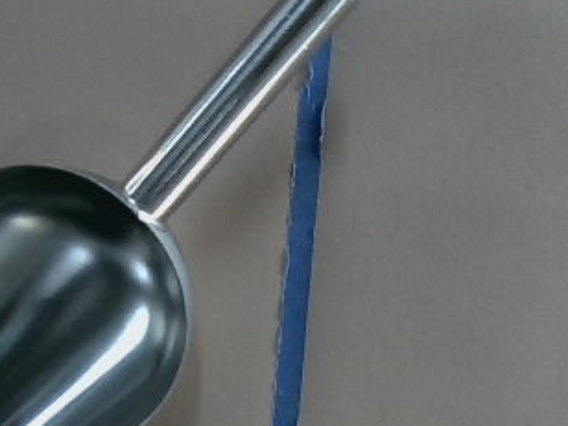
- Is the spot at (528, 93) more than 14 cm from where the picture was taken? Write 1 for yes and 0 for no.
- 1
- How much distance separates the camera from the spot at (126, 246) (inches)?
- 11.0 in.
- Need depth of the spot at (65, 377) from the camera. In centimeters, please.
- 28.3 cm.
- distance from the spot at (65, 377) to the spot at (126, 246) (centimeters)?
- 5.0 cm.
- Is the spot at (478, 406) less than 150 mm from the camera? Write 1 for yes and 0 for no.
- 0
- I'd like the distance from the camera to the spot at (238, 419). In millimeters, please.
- 312 mm.
